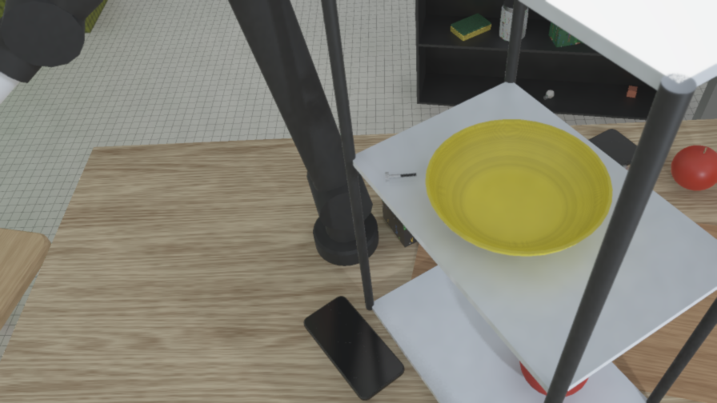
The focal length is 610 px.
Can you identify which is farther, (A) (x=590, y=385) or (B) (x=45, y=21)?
(A) (x=590, y=385)

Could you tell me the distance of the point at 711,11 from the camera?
0.854 feet

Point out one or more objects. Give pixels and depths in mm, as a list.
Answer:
- bowl (518, 187): 586 mm
- phone (354, 348): 820 mm

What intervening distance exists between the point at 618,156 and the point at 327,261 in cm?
51.0

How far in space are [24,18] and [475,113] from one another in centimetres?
46.7

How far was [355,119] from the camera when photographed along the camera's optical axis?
2.23 m

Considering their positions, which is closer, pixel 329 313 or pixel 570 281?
pixel 570 281

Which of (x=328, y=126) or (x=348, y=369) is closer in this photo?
(x=328, y=126)

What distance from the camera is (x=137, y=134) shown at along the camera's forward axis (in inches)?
89.64

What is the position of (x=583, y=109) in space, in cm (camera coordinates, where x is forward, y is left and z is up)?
(214.7, -79.2, 32.2)

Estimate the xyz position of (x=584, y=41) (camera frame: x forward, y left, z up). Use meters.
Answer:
(0.267, -0.099, 0.070)

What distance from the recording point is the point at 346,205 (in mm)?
823

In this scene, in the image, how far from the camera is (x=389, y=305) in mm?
855

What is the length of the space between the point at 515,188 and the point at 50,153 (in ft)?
6.92

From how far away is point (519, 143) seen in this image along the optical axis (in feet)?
1.98

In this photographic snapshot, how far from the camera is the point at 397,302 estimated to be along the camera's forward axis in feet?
2.81

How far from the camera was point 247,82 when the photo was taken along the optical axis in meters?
2.42

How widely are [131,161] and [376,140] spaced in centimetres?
44.5
